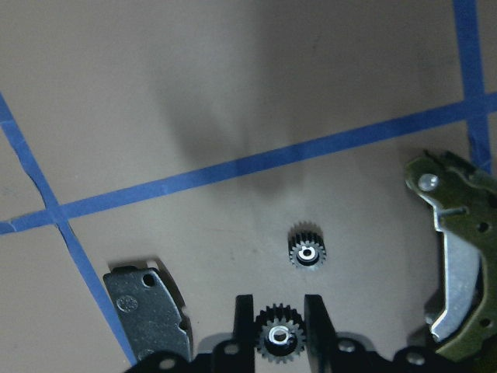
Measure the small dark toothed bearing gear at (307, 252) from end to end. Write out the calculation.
Physical span: about 2.1 cm
Opposite edges: (307, 231), (307, 268)
Span in pixels = 268 - 231 = 37 px
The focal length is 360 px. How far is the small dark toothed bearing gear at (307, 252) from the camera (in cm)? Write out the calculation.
Depth = focal length * physical span / span in pixels = 360 * 2.1 / 37 = 20.4 cm
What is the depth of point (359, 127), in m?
0.18
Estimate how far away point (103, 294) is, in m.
0.23
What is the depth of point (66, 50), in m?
0.18
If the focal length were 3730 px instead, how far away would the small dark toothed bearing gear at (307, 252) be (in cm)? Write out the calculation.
Depth = focal length * physical span / span in pixels = 3730 * 2.1 / 37 = 211.7 cm
